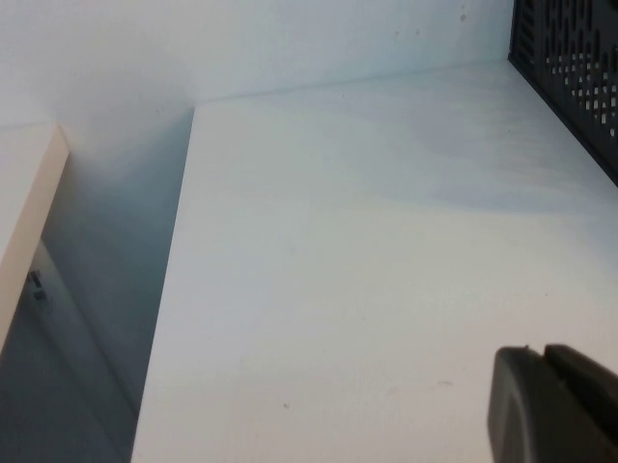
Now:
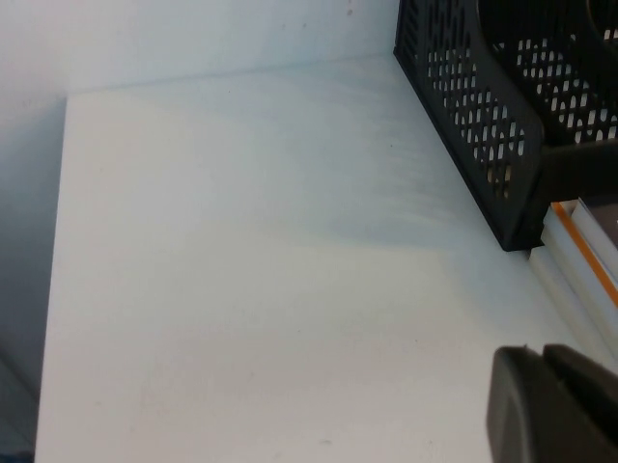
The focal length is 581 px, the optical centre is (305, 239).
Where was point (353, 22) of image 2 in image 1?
[468, 27]
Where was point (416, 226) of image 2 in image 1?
[542, 197]
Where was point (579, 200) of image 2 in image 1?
out of view
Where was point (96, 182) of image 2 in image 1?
[216, 168]
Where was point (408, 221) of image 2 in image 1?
[533, 193]
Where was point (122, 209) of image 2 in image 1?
[239, 188]
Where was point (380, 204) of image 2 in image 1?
[501, 180]
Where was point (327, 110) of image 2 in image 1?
[441, 107]
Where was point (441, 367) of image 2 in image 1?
[579, 321]
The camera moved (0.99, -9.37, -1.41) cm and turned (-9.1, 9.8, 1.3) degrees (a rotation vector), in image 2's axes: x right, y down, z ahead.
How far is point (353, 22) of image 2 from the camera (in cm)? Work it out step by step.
Match in image 1: (468, 27)
Lens distortion: small
Without the rotation = (468, 27) rotated by (9.1, -9.8, -1.3) degrees = (367, -79)
Shift in y = -79 - 22 = -101 px
Pixels from centre = -79 - 239 = -318 px
Depth = (focal length * move down - pixels from centre * move ahead) / shift = (581 * (-9.37) - (-318) * (-1.41)) / (-101) = (-5443.97 - 448.38) / (-101) = -5892.35 / (-101) = 58.3 cm
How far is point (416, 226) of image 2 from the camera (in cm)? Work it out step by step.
Match in image 1: (542, 197)
Lens distortion: small
Without the rotation = (542, 197) rotated by (9.1, -9.8, -1.3) degrees = (435, 103)
Shift in y = 103 - 226 = -123 px
Pixels from centre = 103 - 239 = -136 px
Depth = (focal length * move down - pixels from centre * move ahead) / shift = (581 * (-9.37) - (-136) * (-1.41)) / (-123) = (-5443.97 - 191.76) / (-123) = -5635.73 / (-123) = 45.8 cm
